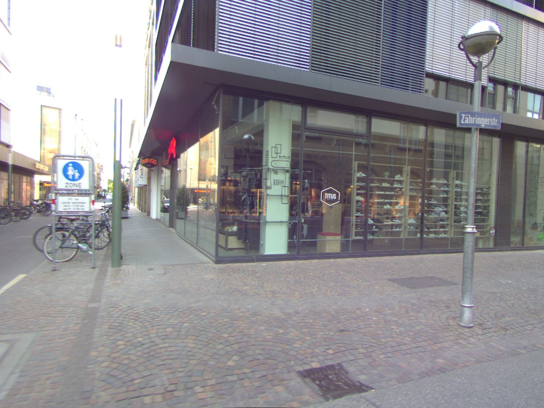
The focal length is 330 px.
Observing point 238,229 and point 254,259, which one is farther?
point 238,229

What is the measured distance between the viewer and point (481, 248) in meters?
11.1

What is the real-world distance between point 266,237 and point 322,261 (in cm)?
151

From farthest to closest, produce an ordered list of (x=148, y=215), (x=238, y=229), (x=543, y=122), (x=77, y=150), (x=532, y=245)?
(x=77, y=150), (x=148, y=215), (x=532, y=245), (x=543, y=122), (x=238, y=229)

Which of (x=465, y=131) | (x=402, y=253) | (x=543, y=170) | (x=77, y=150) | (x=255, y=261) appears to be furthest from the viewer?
(x=77, y=150)

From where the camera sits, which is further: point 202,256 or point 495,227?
point 495,227

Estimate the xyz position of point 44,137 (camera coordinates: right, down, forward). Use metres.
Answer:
(-40.57, -11.33, 58.78)

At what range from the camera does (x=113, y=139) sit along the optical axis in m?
6.66

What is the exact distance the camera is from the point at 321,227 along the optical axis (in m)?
10.2

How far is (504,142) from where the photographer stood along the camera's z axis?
11367 mm

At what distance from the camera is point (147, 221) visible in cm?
1764

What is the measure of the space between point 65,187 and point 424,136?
9.24 meters

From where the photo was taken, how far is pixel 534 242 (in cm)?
1234

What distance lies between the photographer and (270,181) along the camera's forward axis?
8367 mm

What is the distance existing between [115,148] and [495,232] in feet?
38.6

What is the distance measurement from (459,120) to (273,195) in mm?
4901

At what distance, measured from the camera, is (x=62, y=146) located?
6051cm

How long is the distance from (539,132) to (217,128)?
11103 millimetres

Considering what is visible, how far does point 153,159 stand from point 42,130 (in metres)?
52.7

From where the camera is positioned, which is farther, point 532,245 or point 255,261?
point 532,245

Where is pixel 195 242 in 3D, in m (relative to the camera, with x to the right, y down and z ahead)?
(-2.15, 1.03, 9.27)

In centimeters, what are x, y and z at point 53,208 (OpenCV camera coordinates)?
(-418, 9, 630)

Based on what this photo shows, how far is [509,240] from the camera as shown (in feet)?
39.5
